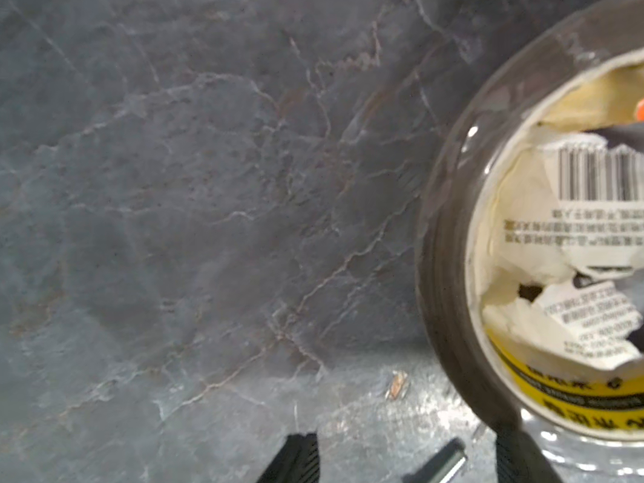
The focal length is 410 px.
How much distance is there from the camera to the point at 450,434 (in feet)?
0.370

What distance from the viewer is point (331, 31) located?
9.6 cm

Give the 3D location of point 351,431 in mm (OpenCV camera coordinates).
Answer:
(10, 51, 119)

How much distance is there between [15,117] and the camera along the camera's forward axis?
0.383ft

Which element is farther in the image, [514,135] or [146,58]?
[146,58]

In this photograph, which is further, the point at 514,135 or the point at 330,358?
the point at 330,358

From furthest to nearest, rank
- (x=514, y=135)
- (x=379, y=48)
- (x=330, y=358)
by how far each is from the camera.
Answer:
(x=330, y=358) → (x=379, y=48) → (x=514, y=135)

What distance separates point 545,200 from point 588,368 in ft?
0.141

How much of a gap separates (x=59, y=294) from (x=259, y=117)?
73 mm

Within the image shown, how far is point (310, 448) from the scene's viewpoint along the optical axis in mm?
94

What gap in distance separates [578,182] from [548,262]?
1.9cm

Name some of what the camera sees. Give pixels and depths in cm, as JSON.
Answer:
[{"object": "desktop", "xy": [97, 193], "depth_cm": 11.7}, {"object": "tape roll", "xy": [445, 281], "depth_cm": 8.7}]

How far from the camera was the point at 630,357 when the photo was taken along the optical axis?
9.1 cm

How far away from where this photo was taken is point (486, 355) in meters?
0.087

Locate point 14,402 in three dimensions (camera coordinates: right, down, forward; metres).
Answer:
(-0.086, 0.043, 0.138)

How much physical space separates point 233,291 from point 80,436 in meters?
0.065

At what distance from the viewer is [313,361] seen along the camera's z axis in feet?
0.381

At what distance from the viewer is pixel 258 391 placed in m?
0.122
